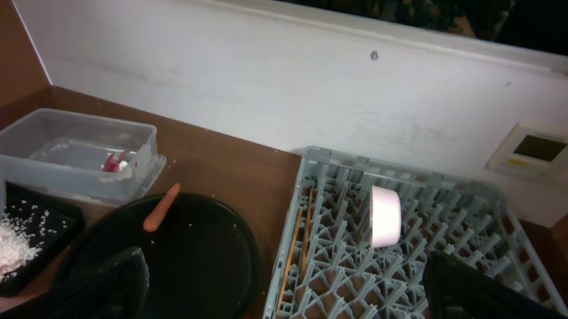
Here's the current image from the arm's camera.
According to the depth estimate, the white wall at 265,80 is 0.756 m from the camera.
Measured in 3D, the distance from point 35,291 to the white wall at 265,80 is 0.640 m.
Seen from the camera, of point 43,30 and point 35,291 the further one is point 43,30.
